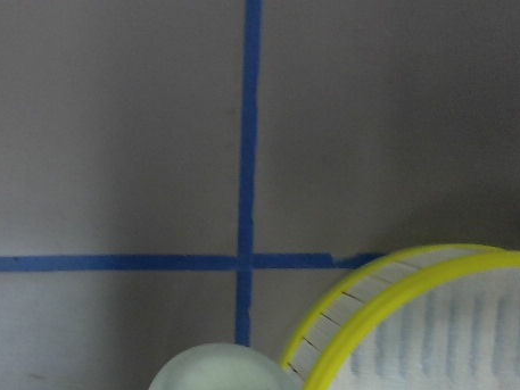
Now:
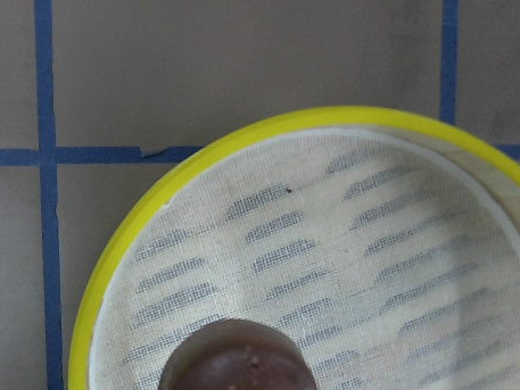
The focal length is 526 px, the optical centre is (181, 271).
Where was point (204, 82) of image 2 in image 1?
[393, 194]
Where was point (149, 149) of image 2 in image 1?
[341, 256]
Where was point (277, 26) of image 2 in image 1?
[465, 142]
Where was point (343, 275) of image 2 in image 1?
out of view
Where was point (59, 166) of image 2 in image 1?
[254, 271]
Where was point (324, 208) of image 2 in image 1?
out of view
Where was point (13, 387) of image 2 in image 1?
out of view
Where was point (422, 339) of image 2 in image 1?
out of view
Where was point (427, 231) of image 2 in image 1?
out of view
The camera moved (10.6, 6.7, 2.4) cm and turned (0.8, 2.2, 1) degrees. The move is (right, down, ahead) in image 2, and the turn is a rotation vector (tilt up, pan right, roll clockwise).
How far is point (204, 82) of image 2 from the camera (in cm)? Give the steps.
In image 1: (393, 194)
Lens distortion: small
Without the rotation = (393, 194) rotated by (-0.8, -2.2, -1) degrees = (368, 199)
Shift in x = 368 - 204 = 164 px
Pixels from centre = 368 - 181 = 187 px
Depth = (focal length · move right - pixels from centre · move ahead) / shift = (526 · 10.6 - 187 · 2.4) / 164 = (5575.6 - 448.8) / 164 = 5126.8 / 164 = 31.3 cm
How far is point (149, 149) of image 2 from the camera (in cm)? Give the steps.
In image 1: (341, 256)
Lens distortion: small
Without the rotation = (341, 256) rotated by (-0.8, -2.2, -1) degrees = (319, 261)
Shift in x = 319 - 149 = 170 px
Pixels from centre = 319 - 181 = 138 px
Depth = (focal length · move right - pixels from centre · move ahead) / shift = (526 · 10.6 - 138 · 2.4) / 170 = (5575.6 - 331.2) / 170 = 5244.4 / 170 = 30.8 cm
